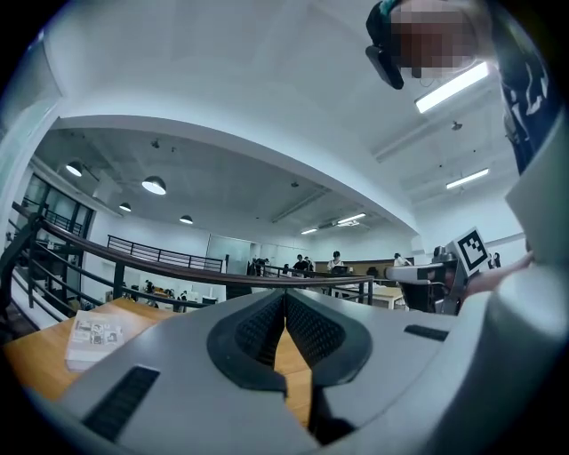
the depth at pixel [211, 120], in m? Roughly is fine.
0.98
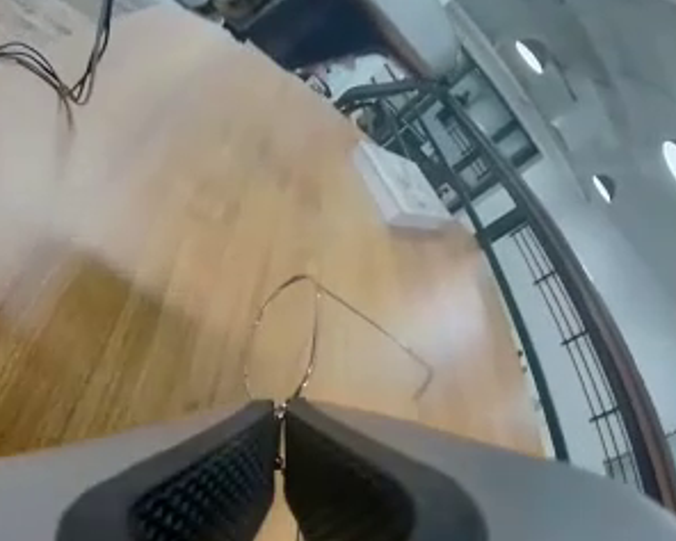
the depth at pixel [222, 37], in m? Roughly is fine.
0.54
